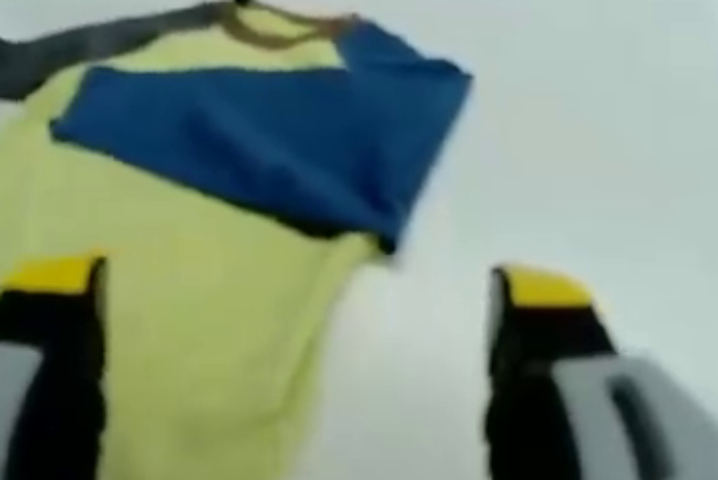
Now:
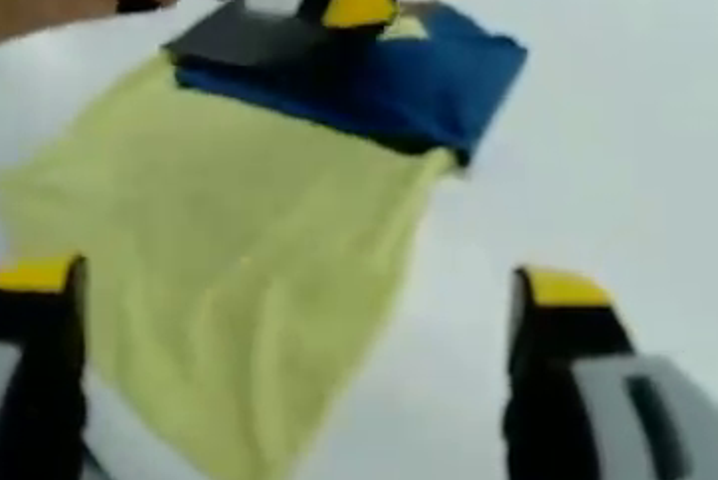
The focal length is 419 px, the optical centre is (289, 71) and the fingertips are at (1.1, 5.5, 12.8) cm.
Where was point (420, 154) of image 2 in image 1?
[334, 233]
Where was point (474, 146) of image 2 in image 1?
[403, 220]
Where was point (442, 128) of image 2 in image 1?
[361, 201]
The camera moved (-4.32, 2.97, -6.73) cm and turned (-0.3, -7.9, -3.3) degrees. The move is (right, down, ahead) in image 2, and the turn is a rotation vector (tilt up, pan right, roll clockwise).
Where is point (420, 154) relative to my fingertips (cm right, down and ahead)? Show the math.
In image 1: (334, 233)
Lens distortion: small
With the camera's turn undone = (334, 233) rotated by (0.3, 7.9, 3.3) degrees = (384, 238)
Parallax in y = 238 - 154 = 84 px
Pixels from centre = 238 - 71 = 167 px
Depth = (focal length · move down - pixels from centre · move ahead) / parallax = (419 · 2.97 - 167 · (-6.73)) / 84 = (1244.43 - (-1123.91)) / 84 = 2368.34 / 84 = 28.2 cm
Right of the camera ≈ 9.2 cm
Down from the camera ≈ 5.8 cm
From the fingertips = (right, down, depth) - fingertips = (9.2, 5.8, 28.2) - (1.1, 5.5, 12.8) = (8.1, 0.3, 15.4) cm
Between the fingers? no
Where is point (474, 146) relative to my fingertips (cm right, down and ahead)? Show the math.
In image 1: (403, 220)
Lens distortion: noticeable, but triangulation still works here
With the camera's turn undone = (403, 220) rotated by (0.3, 7.9, 3.3) degrees = (458, 233)
Parallax in y = 233 - 146 = 87 px
Pixels from centre = 233 - 71 = 162 px
Depth = (focal length · move down - pixels from centre · move ahead) / parallax = (419 · 2.97 - 162 · (-6.73)) / 87 = (1244.43 - (-1090.26)) / 87 = 2334.69 / 87 = 26.8 cm
Right of the camera ≈ 12.8 cm
Down from the camera ≈ 5.2 cm
From the fingertips = (right, down, depth) - fingertips = (12.8, 5.2, 26.8) - (1.1, 5.5, 12.8) = (11.7, -0.3, 14.0) cm
Between the fingers? no
